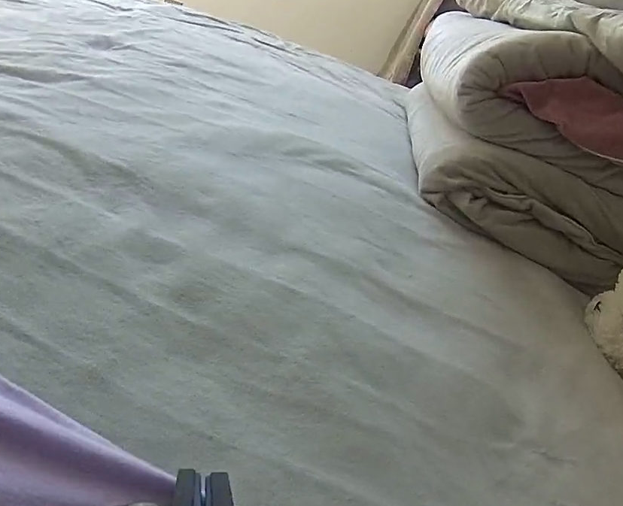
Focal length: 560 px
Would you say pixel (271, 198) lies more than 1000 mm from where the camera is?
no
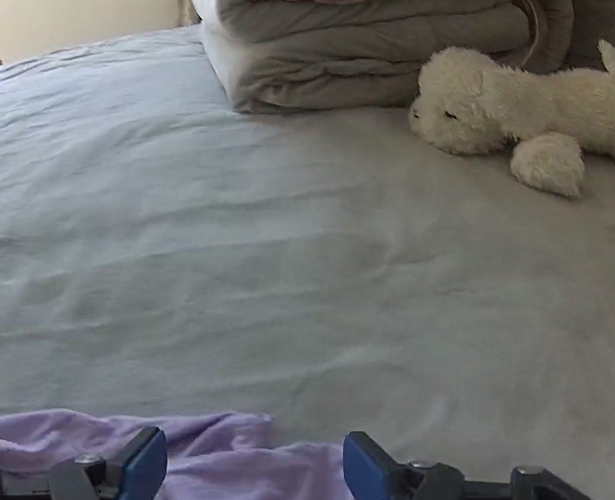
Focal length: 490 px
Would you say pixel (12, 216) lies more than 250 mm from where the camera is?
yes
